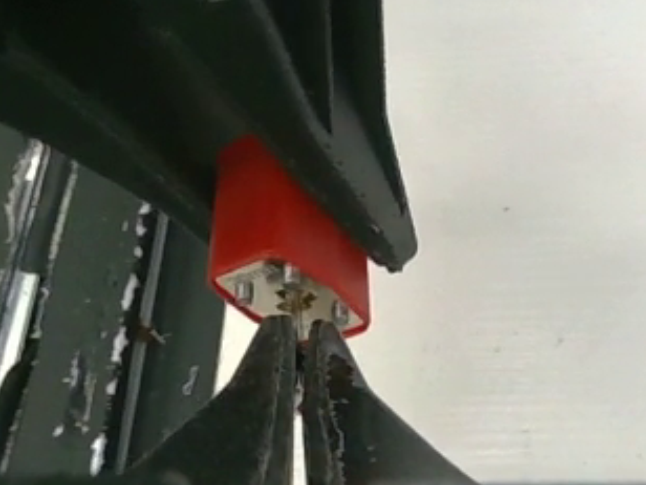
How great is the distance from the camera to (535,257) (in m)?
0.32

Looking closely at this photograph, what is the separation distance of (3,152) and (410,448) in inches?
14.26

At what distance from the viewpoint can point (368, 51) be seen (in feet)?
0.55

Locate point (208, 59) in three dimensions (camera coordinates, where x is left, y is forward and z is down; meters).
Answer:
(0.018, 0.127, -0.028)

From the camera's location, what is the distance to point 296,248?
146mm

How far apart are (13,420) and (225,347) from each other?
0.317ft

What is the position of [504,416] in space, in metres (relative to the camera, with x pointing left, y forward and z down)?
(-0.065, 0.296, 0.063)

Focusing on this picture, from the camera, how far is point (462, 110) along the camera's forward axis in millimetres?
358

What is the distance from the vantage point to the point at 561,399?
0.965 ft

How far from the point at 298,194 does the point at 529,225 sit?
19.5 cm

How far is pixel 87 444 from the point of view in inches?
12.89

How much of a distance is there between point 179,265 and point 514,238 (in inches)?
5.85

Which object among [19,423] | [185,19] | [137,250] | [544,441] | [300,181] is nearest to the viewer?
[185,19]

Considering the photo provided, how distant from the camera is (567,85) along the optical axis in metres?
0.35

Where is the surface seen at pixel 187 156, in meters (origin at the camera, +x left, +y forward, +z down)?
(0.026, 0.159, -0.017)

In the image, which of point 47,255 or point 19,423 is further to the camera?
point 47,255

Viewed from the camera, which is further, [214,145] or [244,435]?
[214,145]

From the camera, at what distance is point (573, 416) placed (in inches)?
11.45

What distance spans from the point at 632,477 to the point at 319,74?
0.20 meters

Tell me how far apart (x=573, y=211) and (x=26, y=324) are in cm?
23.7

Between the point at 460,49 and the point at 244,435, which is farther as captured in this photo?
the point at 460,49

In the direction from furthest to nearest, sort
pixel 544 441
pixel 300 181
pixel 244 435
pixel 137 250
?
pixel 137 250 → pixel 544 441 → pixel 300 181 → pixel 244 435

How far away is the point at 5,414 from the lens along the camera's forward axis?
0.34 metres
